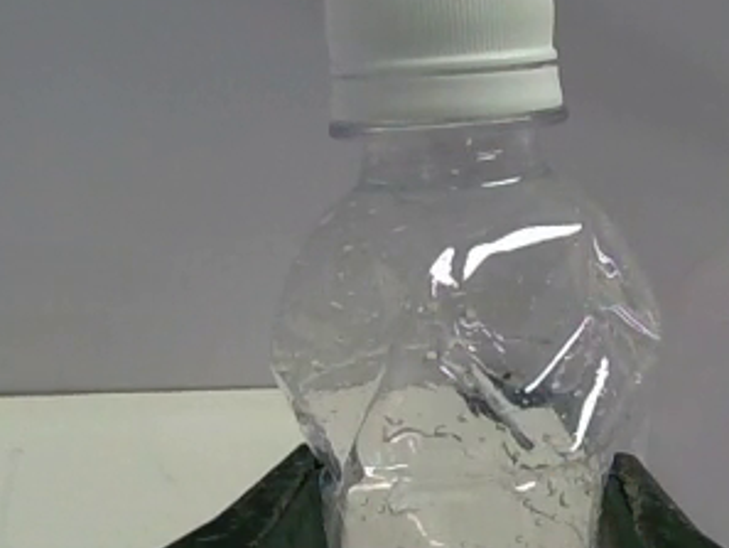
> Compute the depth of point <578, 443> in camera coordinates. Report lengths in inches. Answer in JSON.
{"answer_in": 5.2}
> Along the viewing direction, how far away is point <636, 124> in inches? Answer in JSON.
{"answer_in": 26.3}
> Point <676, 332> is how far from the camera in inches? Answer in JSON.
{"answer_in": 36.4}
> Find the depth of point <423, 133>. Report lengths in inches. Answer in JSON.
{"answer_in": 5.1}
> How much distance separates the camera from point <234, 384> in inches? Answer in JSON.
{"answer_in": 28.2}
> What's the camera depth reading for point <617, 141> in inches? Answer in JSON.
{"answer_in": 26.6}
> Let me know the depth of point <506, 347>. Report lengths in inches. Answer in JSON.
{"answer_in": 5.2}
